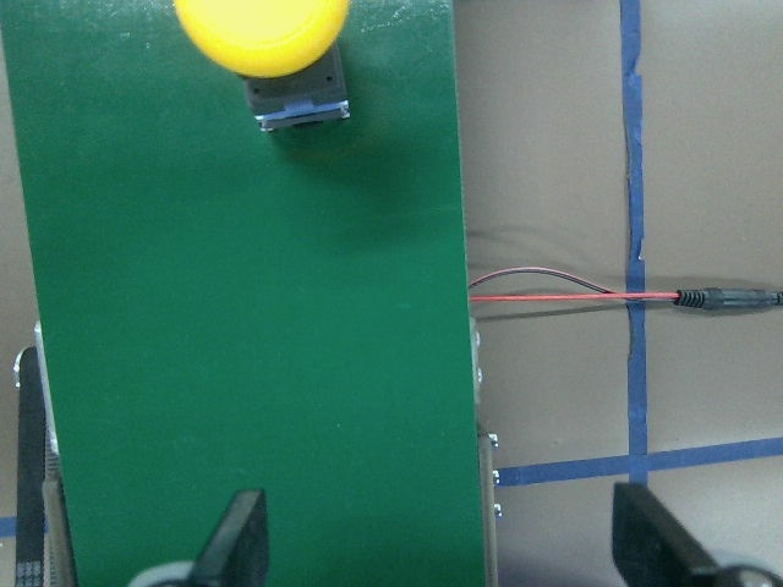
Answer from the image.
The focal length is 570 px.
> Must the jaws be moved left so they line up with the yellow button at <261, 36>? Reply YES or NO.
YES
